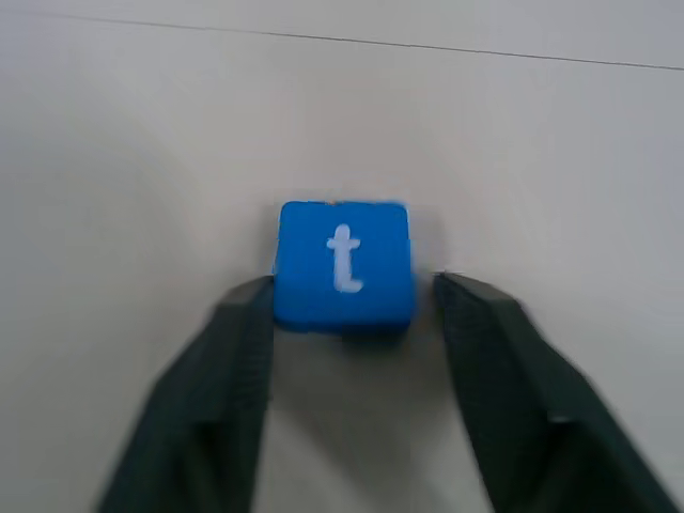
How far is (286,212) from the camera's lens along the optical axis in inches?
4.04

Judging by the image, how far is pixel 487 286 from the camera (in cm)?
9.3

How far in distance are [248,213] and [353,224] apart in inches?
1.22

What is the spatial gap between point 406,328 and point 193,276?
0.179ft

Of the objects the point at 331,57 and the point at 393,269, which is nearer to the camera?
the point at 393,269

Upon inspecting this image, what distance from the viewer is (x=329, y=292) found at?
9.3 cm

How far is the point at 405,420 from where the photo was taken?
0.091 m

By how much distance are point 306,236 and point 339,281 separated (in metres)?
0.014

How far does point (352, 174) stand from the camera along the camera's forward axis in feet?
0.394

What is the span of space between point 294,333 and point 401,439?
0.034m

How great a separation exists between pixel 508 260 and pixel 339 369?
0.170ft

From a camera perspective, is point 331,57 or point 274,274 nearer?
point 274,274

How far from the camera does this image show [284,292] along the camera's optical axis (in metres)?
0.093

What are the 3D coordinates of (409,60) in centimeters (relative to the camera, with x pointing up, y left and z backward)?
(6.7, -2.5, -14.4)

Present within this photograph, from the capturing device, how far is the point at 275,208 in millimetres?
115

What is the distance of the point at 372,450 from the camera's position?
88 millimetres

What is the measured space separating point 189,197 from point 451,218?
72 mm

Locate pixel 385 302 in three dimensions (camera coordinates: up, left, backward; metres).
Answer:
(-0.010, -0.011, -0.092)

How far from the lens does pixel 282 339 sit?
10.2 centimetres

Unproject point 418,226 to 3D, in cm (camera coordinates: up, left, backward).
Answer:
(0.8, -2.2, -11.4)
